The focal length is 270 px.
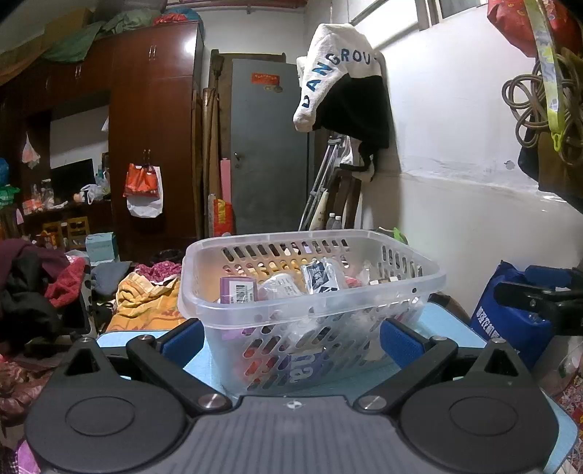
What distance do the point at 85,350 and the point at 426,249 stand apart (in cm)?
115.1

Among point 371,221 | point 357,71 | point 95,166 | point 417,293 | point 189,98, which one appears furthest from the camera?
point 95,166

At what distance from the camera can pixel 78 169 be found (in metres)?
1.958

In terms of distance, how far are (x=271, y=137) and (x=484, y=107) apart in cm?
208.6

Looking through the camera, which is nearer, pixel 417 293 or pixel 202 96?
pixel 417 293

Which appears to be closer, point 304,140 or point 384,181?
point 384,181

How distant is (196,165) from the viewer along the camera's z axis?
85.40 inches

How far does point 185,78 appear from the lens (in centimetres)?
175.8

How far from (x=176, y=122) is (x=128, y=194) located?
0.712 meters

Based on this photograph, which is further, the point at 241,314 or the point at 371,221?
the point at 371,221

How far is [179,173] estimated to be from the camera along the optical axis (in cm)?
204.1

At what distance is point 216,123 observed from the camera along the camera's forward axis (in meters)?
2.303

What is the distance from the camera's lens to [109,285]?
1.027 metres

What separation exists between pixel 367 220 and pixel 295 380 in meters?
1.367

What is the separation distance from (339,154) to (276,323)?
165.4 centimetres

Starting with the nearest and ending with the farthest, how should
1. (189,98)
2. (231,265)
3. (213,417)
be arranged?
(213,417), (231,265), (189,98)

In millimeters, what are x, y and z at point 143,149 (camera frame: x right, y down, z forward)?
(-1236, -912, 1888)

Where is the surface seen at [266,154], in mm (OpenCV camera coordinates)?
(-240, -995, 2455)

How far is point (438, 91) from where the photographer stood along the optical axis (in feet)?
2.604

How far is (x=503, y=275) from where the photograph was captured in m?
0.573

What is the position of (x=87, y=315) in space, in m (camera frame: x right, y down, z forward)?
(-0.688, 0.191, 0.711)

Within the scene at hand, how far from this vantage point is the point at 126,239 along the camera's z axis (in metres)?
2.081

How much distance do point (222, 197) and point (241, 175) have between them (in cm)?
28.5
